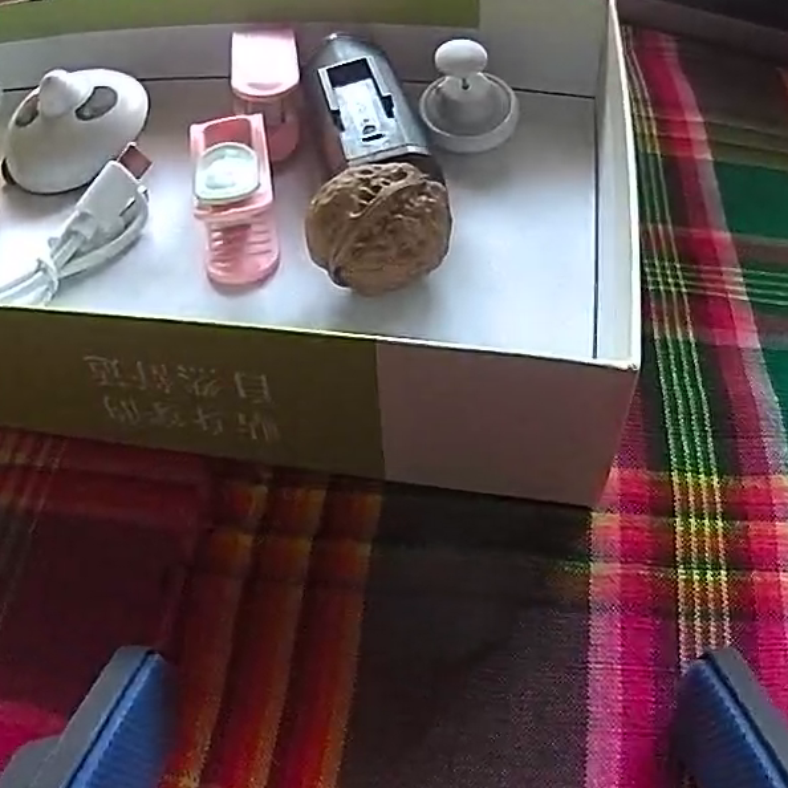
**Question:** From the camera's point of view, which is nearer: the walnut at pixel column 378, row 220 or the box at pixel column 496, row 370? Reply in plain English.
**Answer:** It's the box.

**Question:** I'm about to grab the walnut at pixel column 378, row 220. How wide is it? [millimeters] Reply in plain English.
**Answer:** Close to 29 mm.

